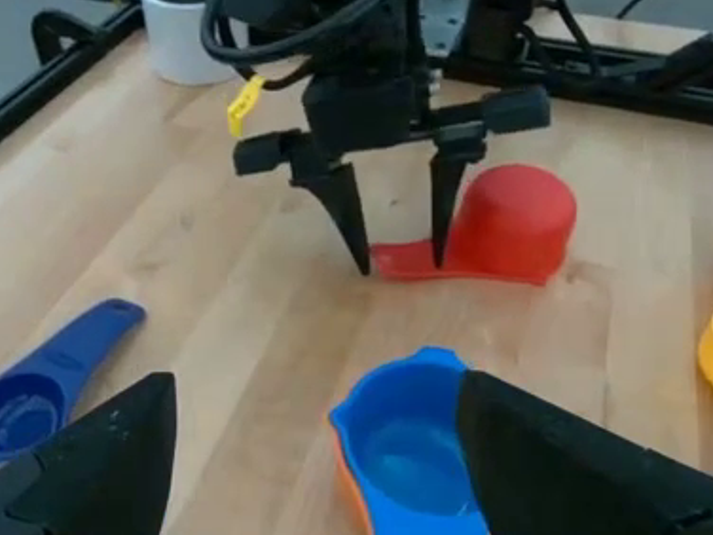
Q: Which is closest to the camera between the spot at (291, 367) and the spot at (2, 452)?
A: spot at (2, 452)
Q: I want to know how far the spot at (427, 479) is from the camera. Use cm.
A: 31.0
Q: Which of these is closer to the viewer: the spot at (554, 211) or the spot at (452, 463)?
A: spot at (452, 463)
